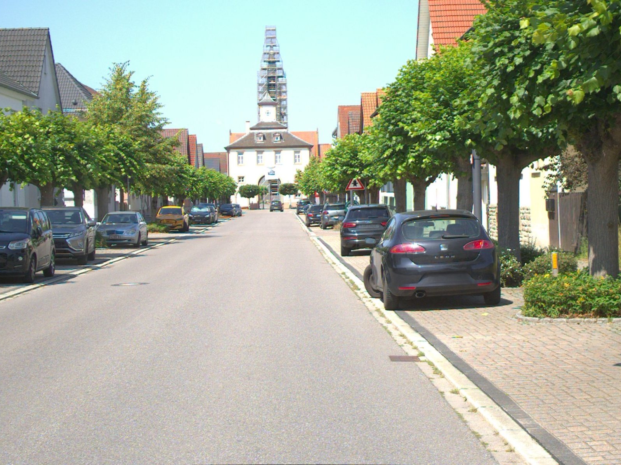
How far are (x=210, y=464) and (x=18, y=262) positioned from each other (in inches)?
821

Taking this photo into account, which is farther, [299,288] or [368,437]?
[299,288]

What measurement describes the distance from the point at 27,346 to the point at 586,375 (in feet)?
21.7

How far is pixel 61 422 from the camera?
31.1ft

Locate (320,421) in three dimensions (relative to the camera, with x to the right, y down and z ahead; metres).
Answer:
(0.07, 1.36, 9.62)

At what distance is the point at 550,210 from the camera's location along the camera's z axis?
37.3 m

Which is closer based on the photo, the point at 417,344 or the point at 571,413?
the point at 571,413

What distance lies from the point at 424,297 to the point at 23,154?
53.8ft

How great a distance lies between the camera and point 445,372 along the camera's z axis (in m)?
12.5

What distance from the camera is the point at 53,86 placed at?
59.3 meters

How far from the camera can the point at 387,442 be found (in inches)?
345

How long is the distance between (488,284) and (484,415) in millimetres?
8985

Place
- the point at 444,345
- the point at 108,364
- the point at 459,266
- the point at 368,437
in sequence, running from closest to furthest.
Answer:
the point at 368,437, the point at 108,364, the point at 444,345, the point at 459,266

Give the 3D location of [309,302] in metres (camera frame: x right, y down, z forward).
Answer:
(-0.02, 1.12, 21.51)

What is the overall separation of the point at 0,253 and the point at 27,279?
1.64 meters

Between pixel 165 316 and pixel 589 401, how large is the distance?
30.9 feet

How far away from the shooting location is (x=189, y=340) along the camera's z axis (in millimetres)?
15218

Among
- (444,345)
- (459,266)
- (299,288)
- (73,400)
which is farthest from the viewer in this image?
(299,288)

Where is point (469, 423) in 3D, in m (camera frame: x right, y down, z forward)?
(1.15, 1.37, 9.63)

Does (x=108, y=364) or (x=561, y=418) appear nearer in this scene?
(x=561, y=418)

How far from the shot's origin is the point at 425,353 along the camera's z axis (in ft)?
46.8

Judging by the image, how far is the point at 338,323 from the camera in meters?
17.8

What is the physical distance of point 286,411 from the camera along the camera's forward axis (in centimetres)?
1007
